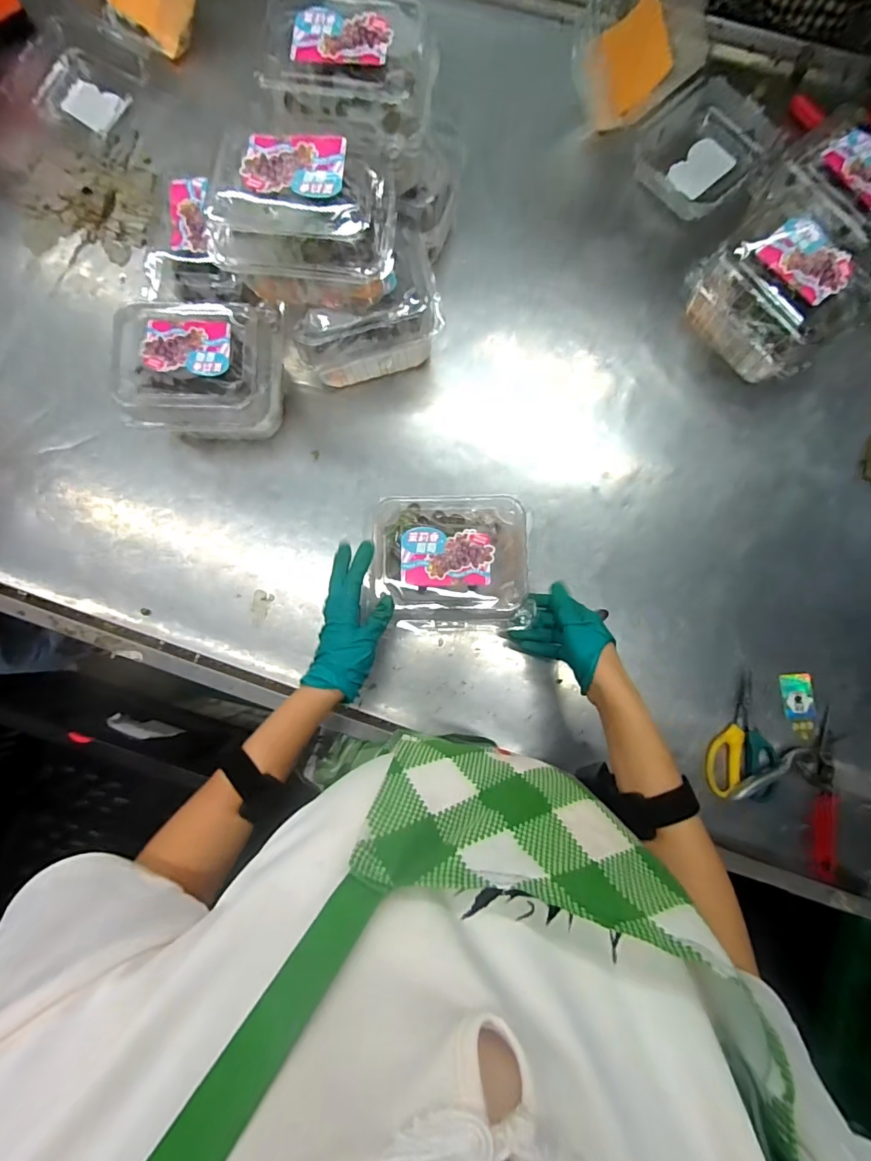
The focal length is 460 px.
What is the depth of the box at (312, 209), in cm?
46.2
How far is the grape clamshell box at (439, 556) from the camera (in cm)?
49.0
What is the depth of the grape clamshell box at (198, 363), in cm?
55.5
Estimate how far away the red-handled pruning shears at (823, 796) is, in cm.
51.9
